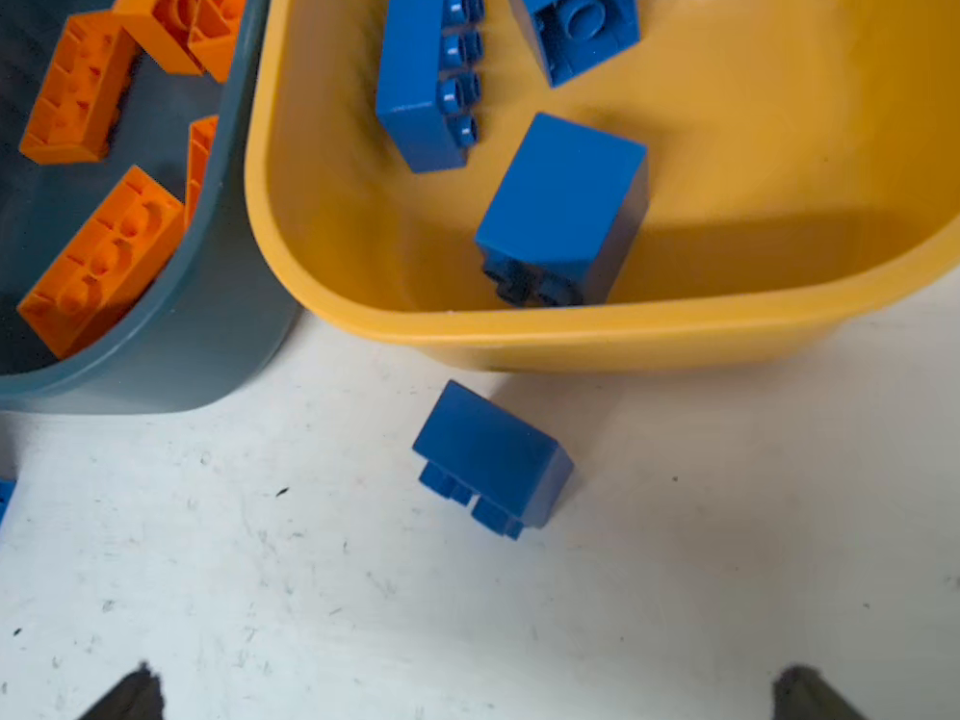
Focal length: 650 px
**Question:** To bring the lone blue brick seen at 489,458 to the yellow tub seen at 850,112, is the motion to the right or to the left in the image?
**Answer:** right

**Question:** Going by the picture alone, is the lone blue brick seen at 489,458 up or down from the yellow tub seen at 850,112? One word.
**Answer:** down

